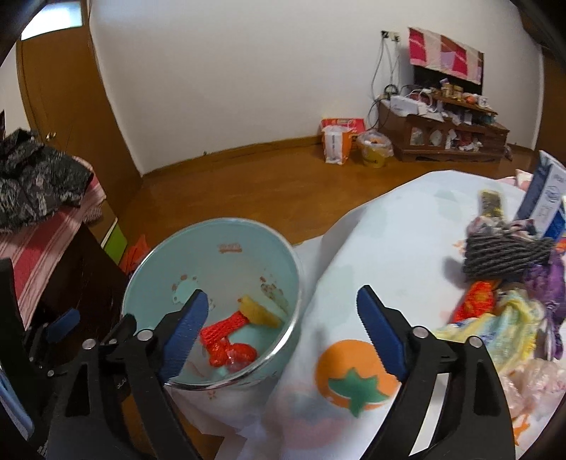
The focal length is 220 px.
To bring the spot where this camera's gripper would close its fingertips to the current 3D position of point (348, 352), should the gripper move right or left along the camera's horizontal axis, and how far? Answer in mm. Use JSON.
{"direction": "right", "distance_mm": 50}

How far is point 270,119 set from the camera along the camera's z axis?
170.8 cm

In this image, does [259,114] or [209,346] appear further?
[259,114]

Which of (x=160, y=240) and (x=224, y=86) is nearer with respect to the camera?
(x=160, y=240)

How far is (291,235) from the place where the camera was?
44.74 inches

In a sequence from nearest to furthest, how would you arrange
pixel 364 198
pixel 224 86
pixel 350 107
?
pixel 364 198, pixel 224 86, pixel 350 107

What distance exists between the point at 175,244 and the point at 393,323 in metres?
0.295

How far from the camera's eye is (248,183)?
155.6 cm

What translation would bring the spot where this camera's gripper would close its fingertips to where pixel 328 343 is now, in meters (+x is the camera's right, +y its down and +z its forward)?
(0.036, 0.048, 0.019)

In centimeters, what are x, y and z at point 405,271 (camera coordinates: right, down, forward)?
(11.9, 3.7, 18.0)

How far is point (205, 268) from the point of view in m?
0.339

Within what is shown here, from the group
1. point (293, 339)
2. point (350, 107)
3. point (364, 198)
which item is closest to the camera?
point (293, 339)

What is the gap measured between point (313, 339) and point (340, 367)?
0.031 meters

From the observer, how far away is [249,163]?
5.829 ft

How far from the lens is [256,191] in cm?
146.5

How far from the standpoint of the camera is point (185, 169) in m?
1.946

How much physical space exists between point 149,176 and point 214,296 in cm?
218.7

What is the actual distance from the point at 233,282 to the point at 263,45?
175.3 cm

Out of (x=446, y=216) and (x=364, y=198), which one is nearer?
(x=446, y=216)

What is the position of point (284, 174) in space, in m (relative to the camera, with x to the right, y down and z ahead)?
(0.033, -0.424, 1.565)

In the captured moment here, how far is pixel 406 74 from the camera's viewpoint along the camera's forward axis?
1.290 metres

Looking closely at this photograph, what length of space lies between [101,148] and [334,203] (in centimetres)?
191.5

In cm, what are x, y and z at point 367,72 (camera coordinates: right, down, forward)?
(72.7, -132.5, 134.6)

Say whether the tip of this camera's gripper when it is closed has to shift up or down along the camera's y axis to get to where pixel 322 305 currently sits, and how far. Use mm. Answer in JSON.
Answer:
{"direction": "down", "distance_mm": 25}

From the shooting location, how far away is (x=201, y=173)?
1.813 m

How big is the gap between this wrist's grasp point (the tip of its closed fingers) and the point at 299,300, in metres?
0.067

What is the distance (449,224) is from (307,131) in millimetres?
1816
